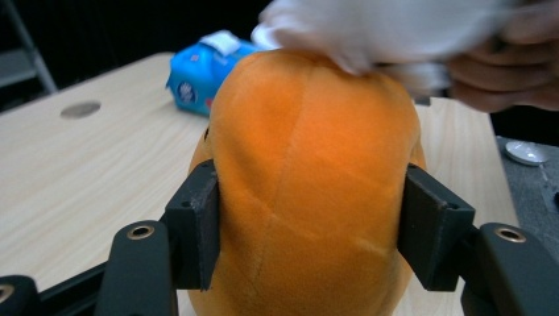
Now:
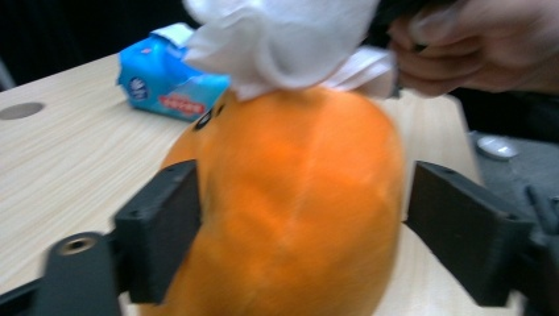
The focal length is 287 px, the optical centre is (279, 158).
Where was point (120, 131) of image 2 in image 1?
[170, 130]
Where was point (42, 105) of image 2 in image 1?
[100, 104]
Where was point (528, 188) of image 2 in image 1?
[556, 196]
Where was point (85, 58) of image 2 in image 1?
[119, 54]
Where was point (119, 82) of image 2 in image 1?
[168, 85]
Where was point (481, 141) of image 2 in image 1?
[509, 145]
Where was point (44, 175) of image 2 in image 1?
[110, 169]
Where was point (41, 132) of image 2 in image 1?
[102, 129]
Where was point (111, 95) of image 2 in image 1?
[160, 96]
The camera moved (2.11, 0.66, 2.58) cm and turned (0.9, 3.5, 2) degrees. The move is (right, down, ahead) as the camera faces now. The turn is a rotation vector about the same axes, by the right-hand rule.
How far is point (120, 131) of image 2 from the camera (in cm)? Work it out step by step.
In image 1: (170, 130)
Lens distortion: small
Without the rotation = (170, 130) rotated by (-0.9, -3.5, -2) degrees = (149, 138)
Parallax in x = 149 - 120 = 29 px
Pixels from centre = 149 - 279 = -130 px
Depth = (focal length * move right - pixels from centre * move ahead) / parallax = (287 * 2.11 - (-130) * 2.58) / 29 = (605.57 - (-335.4)) / 29 = 940.97 / 29 = 32.4 cm
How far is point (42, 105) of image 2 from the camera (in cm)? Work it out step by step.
In image 1: (100, 104)
Lens distortion: small
Without the rotation = (100, 104) rotated by (-0.9, -3.5, -2) degrees = (73, 113)
Parallax in x = 73 - 42 = 31 px
Pixels from centre = 73 - 279 = -206 px
Depth = (focal length * move right - pixels from centre * move ahead) / parallax = (287 * 2.11 - (-206) * 2.58) / 31 = (605.57 - (-531.48)) / 31 = 1137.05 / 31 = 36.7 cm
